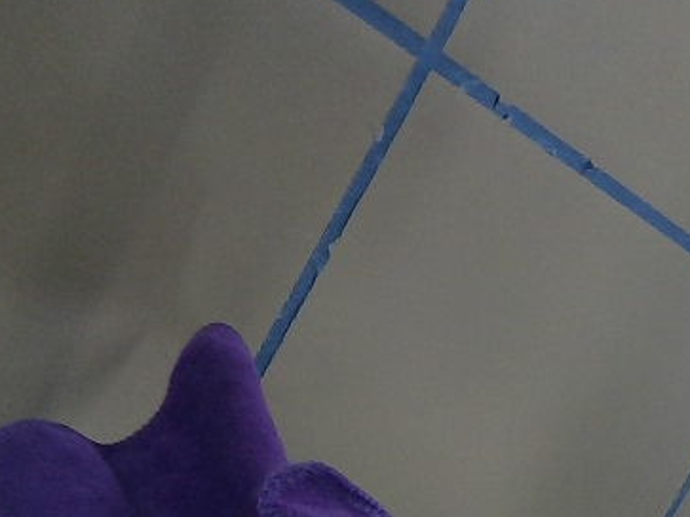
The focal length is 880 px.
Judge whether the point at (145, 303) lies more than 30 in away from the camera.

No

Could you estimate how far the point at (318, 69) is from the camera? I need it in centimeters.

Approximately 40.2 cm

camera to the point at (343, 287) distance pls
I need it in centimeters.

Approximately 44.6 cm

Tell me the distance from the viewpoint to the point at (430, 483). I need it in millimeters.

Approximately 521 mm

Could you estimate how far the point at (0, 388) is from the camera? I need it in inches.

Approximately 15.0 in

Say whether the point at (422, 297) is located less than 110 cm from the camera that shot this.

Yes

